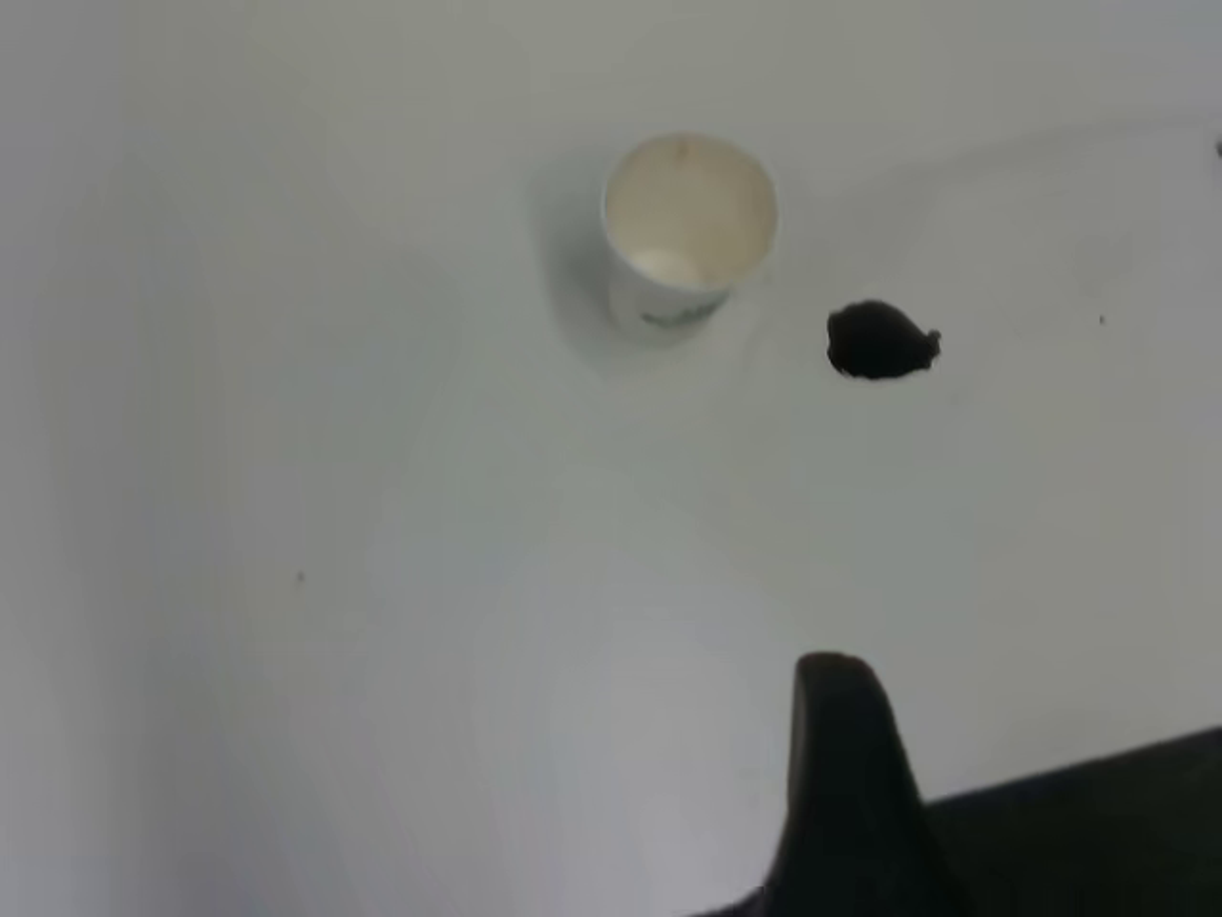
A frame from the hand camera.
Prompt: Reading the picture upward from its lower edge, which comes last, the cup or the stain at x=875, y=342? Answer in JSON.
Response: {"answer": "the cup"}

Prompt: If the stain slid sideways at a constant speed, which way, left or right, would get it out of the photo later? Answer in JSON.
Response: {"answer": "left"}

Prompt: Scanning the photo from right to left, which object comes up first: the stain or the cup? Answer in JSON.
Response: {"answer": "the stain"}

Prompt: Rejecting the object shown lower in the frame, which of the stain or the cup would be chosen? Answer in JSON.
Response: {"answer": "the cup"}

